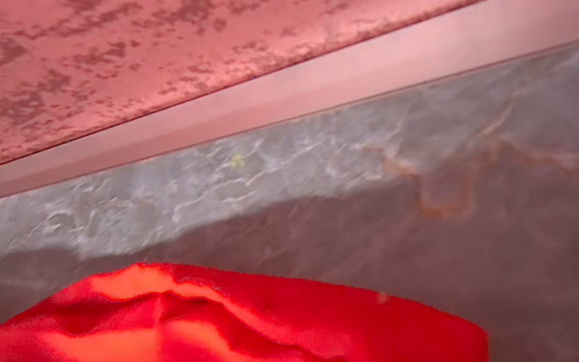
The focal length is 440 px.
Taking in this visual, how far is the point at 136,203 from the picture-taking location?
0.576ft

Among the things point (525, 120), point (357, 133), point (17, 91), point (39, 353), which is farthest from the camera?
point (17, 91)

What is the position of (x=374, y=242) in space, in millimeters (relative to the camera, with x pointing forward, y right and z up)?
(112, 23, -16)

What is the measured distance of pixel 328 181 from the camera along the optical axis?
127mm

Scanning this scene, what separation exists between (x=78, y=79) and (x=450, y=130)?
0.147 metres

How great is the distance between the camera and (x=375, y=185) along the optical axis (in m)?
0.118

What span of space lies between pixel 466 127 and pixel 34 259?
0.193 m

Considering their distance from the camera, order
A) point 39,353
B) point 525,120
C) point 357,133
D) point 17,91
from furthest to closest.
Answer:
point 17,91, point 39,353, point 357,133, point 525,120

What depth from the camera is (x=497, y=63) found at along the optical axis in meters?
0.110

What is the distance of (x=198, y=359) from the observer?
119 millimetres

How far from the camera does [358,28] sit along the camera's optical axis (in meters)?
0.143

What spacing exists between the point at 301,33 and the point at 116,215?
98mm

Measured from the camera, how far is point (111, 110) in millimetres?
210

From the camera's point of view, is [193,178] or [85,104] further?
[85,104]

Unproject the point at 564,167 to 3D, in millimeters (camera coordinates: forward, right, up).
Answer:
(92, 61, 3)

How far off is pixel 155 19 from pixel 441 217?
0.351 ft

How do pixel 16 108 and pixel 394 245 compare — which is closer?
pixel 394 245

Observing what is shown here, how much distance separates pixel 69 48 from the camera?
170mm

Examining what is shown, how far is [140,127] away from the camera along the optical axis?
7.60 inches

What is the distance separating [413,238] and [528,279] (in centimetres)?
2.8

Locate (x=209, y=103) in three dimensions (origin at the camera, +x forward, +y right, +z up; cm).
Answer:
(17.2, -2.9, 2.5)

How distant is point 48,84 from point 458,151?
0.166 m
